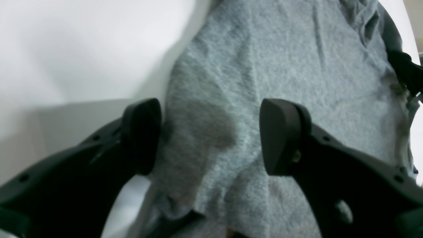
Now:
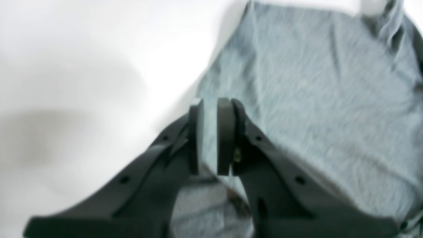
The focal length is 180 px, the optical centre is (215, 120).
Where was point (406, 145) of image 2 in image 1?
[377, 137]
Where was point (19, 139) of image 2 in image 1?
out of view
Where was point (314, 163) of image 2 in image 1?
hidden
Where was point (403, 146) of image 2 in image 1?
[375, 138]
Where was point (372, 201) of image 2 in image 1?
hidden
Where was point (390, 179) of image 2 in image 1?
hidden
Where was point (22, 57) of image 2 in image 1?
out of view
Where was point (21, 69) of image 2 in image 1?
out of view
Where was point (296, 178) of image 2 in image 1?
on the gripper
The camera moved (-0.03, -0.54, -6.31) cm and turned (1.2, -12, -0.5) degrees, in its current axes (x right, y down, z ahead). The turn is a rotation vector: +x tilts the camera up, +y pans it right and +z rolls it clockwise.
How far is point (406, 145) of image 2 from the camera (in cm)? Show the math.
Match in image 1: (377, 137)
Lens distortion: too large to triangulate
Estimated depth ~ 27.9 cm
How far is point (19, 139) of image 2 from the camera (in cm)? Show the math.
Match in image 1: out of view, so can't triangulate
Estimated depth ~ 14.4 cm
